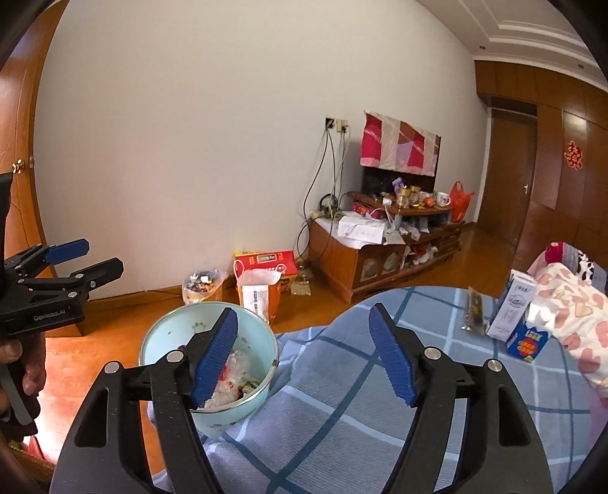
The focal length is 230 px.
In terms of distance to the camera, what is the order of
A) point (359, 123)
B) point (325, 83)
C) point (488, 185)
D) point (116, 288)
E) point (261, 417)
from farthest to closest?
point (488, 185), point (359, 123), point (325, 83), point (116, 288), point (261, 417)

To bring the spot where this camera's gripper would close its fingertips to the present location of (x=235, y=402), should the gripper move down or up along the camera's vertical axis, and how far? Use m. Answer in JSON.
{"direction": "down", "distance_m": 0.150}

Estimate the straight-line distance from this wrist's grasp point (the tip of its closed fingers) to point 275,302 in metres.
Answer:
1.082

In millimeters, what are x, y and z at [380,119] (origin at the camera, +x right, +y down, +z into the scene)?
(517, -842, 1293)

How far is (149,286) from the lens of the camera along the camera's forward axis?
1212 millimetres

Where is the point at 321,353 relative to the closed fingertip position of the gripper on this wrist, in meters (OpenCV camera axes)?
(0.028, 0.109, 0.178)

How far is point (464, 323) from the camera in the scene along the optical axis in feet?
1.172

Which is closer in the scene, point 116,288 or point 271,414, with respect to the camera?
point 271,414

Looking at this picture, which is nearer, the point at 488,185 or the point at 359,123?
the point at 359,123

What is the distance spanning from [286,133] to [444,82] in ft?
6.839

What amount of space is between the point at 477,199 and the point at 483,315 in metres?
3.867

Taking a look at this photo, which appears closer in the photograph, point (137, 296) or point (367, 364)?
point (367, 364)

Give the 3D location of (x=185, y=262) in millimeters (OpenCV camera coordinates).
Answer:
(-688, 74, 1281)

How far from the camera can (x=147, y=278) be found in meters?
1.188

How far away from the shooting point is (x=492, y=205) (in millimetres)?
2857

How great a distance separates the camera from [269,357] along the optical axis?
1.153ft

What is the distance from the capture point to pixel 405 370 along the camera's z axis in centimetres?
7.3

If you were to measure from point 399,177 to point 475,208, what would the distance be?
2732mm

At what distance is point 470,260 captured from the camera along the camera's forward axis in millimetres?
2051

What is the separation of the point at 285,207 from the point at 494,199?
3.570 meters

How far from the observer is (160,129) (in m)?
0.941

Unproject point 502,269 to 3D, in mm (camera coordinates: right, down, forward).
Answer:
(2254, 229, 1901)

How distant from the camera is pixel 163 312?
1.157 meters

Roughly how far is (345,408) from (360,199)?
1469mm

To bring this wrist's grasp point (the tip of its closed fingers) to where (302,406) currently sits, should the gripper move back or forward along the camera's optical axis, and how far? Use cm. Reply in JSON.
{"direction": "forward", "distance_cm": 9.9}

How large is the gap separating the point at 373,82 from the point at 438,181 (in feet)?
4.559

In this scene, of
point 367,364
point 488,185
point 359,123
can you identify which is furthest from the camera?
point 488,185
